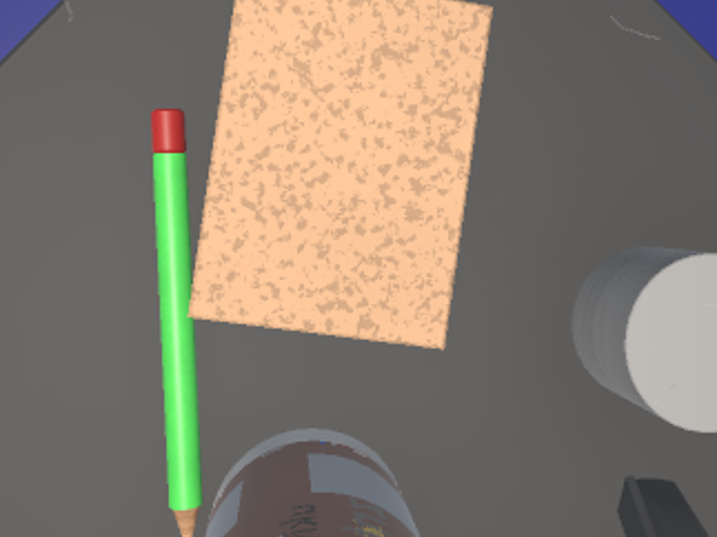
Which has more distance from the camera: the pen at (176, 318) or the box at (340, 158)?
Options: the box | the pen
-> the pen
Say the depth of point (362, 345).
Options: 82.0 cm | 47.9 cm | 27.9 cm
-> 27.9 cm
Which is farther away in this picture, the cylinder at (684, 336) or point (482, 49)?
Options: the cylinder at (684, 336) | point (482, 49)
-> the cylinder at (684, 336)
Give the depth of point (338, 269) relative to the camera.
Options: 18.4 cm | 4.2 cm | 2.0 cm | 8.8 cm
-> 18.4 cm
From the camera's point of view, is point (240, 500) or point (638, 229) farther away?
Options: point (638, 229) | point (240, 500)
-> point (638, 229)
Please estimate how far point (638, 229) lies from the cylinder at (684, 336).
Options: 5.6 cm | 10.6 cm
-> 5.6 cm
